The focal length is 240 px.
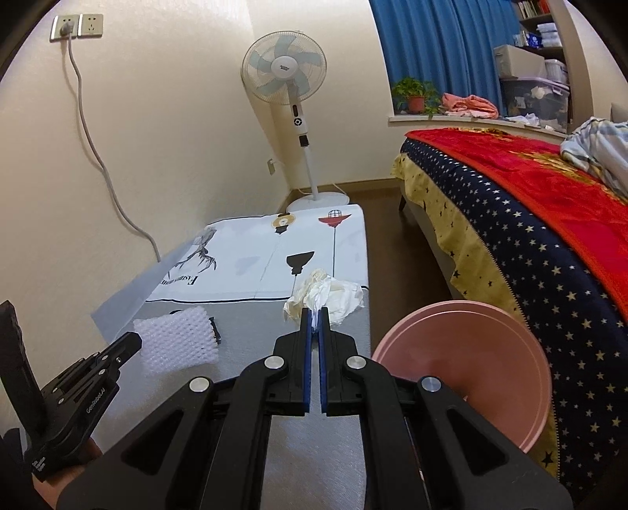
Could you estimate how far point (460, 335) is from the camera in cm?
30.2

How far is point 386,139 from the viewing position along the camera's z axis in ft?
4.544

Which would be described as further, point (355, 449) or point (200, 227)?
point (200, 227)

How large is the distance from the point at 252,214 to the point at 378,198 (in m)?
0.832

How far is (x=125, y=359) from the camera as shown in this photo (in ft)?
0.491

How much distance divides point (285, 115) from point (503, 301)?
1524mm

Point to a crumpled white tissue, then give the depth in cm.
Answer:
(330, 294), 14.8 cm

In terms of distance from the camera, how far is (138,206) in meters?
0.442

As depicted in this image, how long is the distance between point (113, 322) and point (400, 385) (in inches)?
20.49

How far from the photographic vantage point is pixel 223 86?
0.788 metres

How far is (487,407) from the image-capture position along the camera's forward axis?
26.7 centimetres

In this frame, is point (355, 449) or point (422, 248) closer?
point (355, 449)

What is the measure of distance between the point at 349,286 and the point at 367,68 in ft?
5.077

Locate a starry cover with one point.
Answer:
[530, 243]

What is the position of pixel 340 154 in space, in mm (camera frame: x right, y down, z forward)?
(176, -674, 1467)

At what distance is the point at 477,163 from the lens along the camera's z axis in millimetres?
412

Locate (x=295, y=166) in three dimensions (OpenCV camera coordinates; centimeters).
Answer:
(-12.2, -61.4, 154.3)

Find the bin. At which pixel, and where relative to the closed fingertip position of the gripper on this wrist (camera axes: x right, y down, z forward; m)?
(463, 369), offset (0.254, 0.153, 0.190)

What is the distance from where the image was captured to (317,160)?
149.8 centimetres
